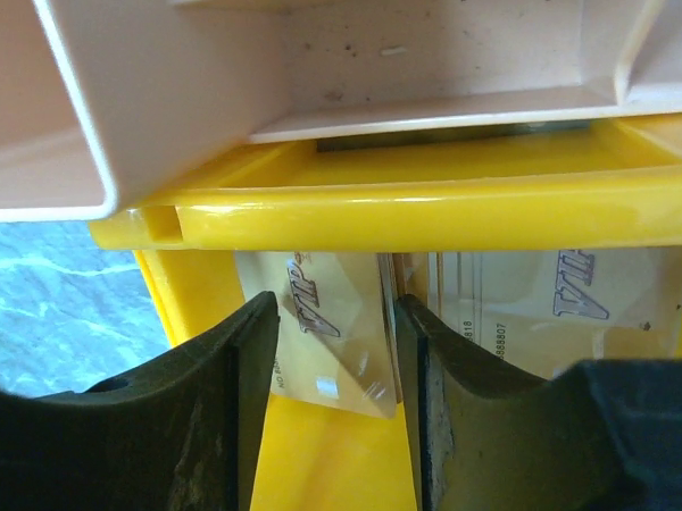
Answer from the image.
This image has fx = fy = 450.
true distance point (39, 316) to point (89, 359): 3.2 cm
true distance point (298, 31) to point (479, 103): 5.4 cm
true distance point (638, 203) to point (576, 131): 6.7 cm
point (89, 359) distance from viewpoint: 23.0 cm
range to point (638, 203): 5.9 cm
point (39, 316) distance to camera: 22.4 cm
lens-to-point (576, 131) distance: 11.6 cm
